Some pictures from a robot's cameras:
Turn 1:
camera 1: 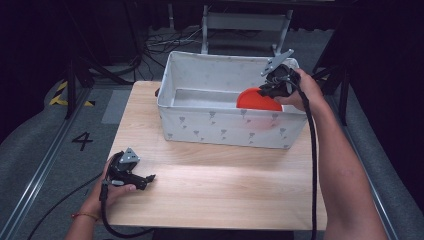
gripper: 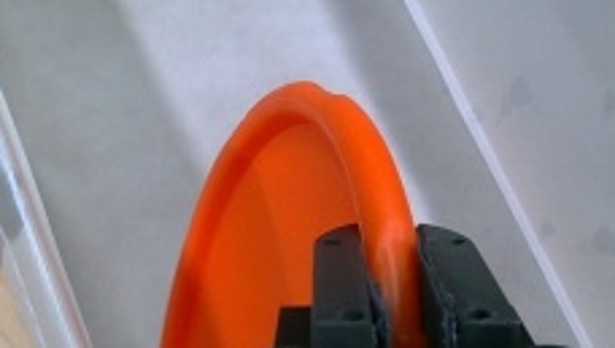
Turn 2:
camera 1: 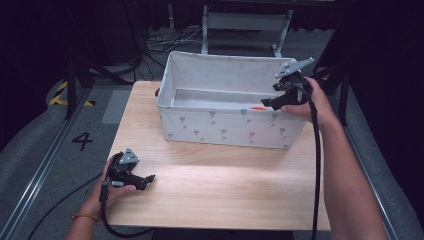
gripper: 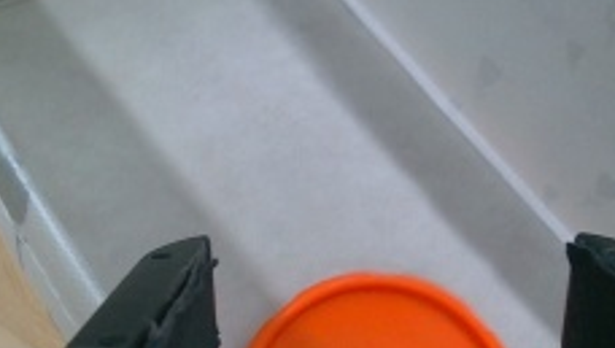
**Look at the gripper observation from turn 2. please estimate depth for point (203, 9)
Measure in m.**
About 0.418 m.

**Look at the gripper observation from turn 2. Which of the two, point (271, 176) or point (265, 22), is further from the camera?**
The farther one is point (265, 22).

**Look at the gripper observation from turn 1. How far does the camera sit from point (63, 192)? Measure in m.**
Roughly 0.310 m from the viewpoint.

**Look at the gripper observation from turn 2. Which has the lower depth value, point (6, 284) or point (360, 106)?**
It looks like point (6, 284) is nearer.

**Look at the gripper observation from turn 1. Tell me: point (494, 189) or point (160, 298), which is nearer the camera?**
Point (160, 298) is nearer the lens.

